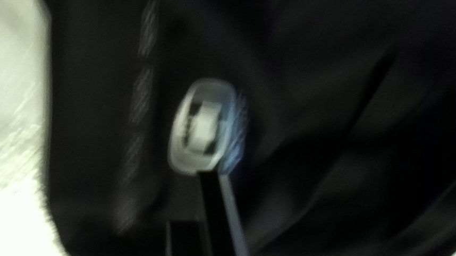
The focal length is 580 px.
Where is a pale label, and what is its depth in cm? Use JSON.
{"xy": [204, 126], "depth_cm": 26.4}
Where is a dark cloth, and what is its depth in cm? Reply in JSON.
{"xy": [352, 57], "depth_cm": 33.6}
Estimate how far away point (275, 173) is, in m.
0.326
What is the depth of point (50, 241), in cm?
32.2
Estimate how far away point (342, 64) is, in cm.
33.6
